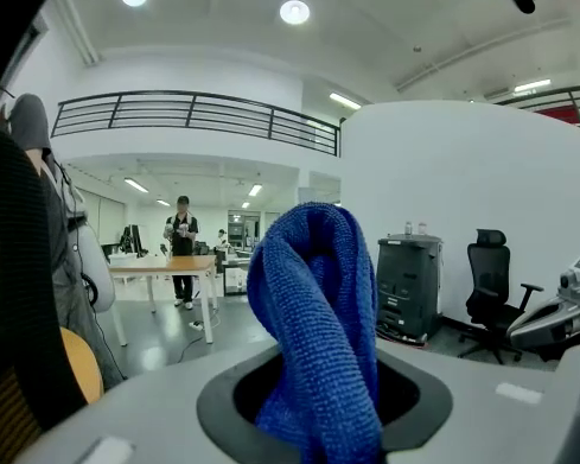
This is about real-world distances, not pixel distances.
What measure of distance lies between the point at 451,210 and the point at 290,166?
2.80 m

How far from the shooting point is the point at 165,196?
5540 millimetres

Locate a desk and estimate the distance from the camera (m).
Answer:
(170, 267), 1.493 m

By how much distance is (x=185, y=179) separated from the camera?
4234mm

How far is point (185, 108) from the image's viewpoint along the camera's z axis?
2862 mm

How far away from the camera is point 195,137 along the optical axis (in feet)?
9.46

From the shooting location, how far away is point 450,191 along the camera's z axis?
157.6cm

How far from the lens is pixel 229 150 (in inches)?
121.15

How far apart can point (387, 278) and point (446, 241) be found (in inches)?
36.97

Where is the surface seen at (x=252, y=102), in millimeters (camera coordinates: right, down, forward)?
(-827, -2576, 3246)

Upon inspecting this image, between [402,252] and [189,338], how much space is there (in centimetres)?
228.8

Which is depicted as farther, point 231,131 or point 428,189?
point 231,131

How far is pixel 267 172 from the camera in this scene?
3.90 metres

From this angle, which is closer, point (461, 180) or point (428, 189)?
point (461, 180)

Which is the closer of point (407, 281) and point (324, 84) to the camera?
point (407, 281)

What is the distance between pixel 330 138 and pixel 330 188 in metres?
1.32

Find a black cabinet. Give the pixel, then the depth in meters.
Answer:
(409, 285), 1.327 meters

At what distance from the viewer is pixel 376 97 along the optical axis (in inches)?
171.01

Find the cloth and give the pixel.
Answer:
(319, 307)

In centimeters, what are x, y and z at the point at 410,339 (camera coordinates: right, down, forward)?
(108.7, 99.2, 122.8)
